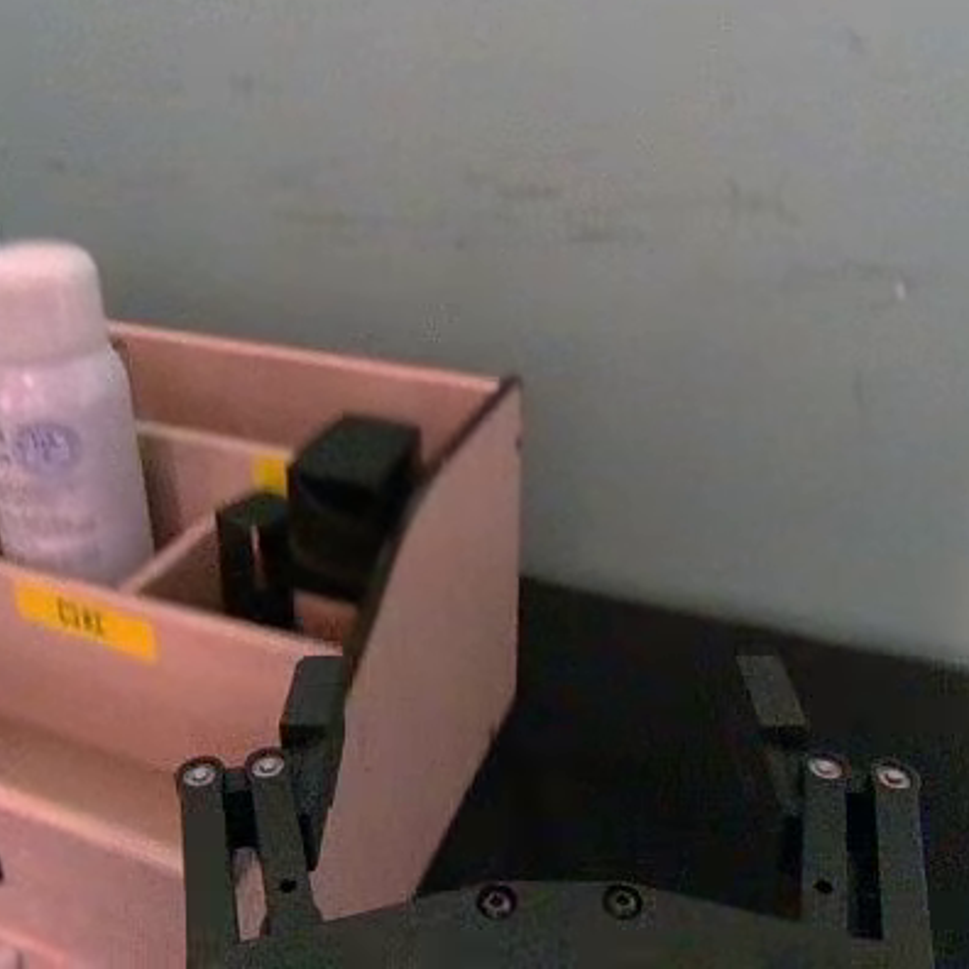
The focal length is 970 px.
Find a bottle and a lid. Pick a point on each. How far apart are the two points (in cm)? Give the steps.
Bottle: pixel (50, 382), depth ≈ 27.1 cm
Lid: pixel (35, 294), depth ≈ 26.3 cm
Offset in the image plane ≈ 2.4 cm
Depth offset = 27.1 − 26.3 = 0.8 cm
Total distance = √(offset in the image plane² + depth offset²) = √(2.4² + 0.8²) = 2.5 cm
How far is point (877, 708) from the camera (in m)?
0.38
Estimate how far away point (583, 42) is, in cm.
37.4
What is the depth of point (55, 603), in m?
0.28
